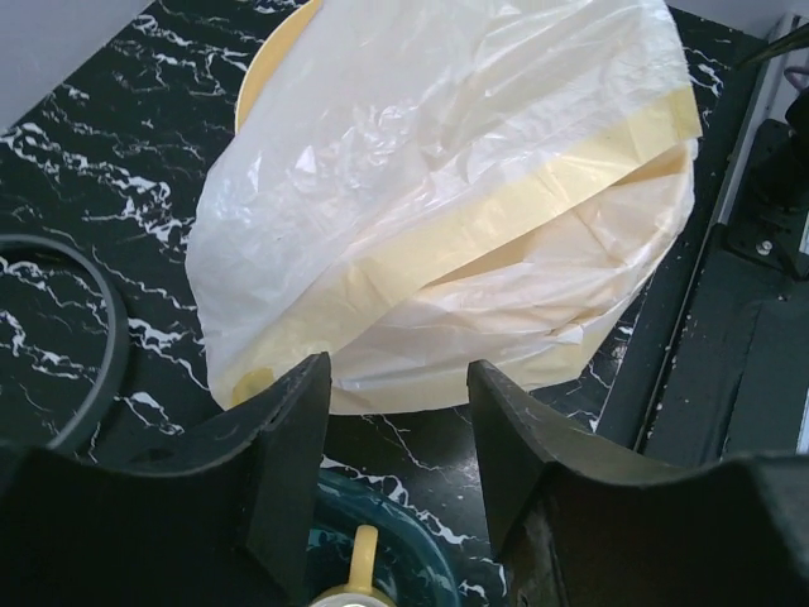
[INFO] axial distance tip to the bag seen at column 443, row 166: 0.10 m.
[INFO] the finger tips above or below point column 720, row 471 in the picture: Above.
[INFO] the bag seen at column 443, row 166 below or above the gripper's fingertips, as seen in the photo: Above.
